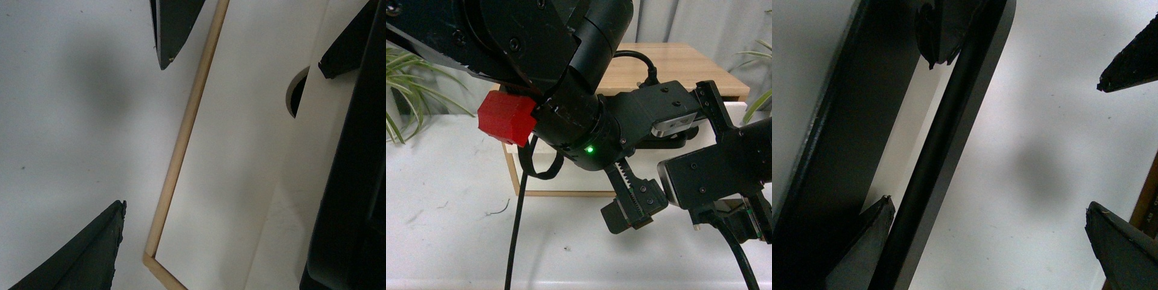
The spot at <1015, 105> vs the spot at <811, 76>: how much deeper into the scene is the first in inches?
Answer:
~6.0 in
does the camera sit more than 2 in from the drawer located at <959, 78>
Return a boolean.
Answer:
True
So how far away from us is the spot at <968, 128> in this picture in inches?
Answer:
~3.8 in
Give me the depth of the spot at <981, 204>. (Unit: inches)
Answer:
~8.8 in
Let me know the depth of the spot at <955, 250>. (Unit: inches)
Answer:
~8.9 in
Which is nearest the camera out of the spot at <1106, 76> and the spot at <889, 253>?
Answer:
The spot at <889, 253>
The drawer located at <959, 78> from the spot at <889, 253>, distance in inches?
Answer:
~2.5 in
